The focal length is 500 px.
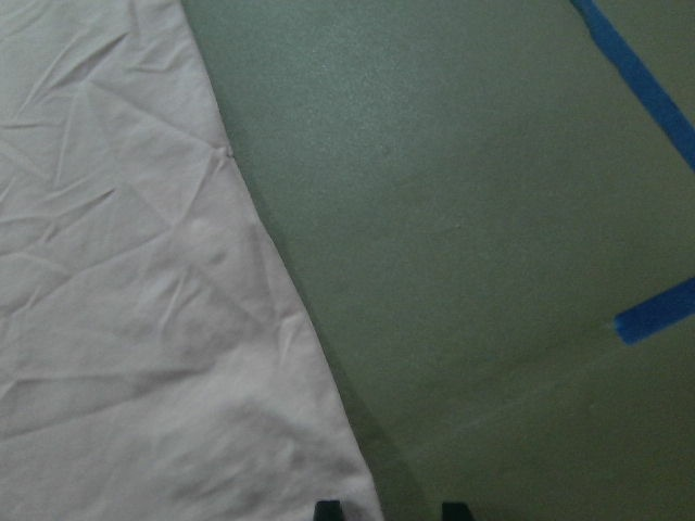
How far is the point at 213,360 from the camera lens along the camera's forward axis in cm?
17.2

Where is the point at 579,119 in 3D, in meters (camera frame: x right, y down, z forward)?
(0.085, -0.052, 0.186)

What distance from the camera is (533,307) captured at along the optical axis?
167mm

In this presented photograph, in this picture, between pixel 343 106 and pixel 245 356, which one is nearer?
pixel 245 356

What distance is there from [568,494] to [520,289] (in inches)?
2.50

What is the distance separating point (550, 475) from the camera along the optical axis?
15.1 centimetres

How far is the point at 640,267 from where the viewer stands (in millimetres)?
167

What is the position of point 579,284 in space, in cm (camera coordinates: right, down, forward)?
(7.7, 0.9, 16.8)

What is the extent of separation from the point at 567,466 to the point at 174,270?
146 millimetres

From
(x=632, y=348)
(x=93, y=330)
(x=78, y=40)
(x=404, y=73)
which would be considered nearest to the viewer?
(x=632, y=348)

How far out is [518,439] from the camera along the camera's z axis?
155 millimetres

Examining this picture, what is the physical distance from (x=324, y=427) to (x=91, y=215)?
0.395 feet

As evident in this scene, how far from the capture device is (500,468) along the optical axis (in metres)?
0.153

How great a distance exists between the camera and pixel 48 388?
0.175 metres

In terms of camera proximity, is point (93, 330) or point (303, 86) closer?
point (93, 330)

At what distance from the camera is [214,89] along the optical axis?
20.7cm

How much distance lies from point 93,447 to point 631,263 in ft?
0.624

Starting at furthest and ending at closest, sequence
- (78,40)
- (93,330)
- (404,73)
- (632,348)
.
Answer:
1. (78,40)
2. (404,73)
3. (93,330)
4. (632,348)

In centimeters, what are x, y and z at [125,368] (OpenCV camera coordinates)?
(-7.8, 3.8, 17.4)

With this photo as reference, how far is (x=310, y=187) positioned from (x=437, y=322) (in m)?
0.069

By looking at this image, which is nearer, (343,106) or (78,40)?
(343,106)

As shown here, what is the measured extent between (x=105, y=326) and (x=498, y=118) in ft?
0.536

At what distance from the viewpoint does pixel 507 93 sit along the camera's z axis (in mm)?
192
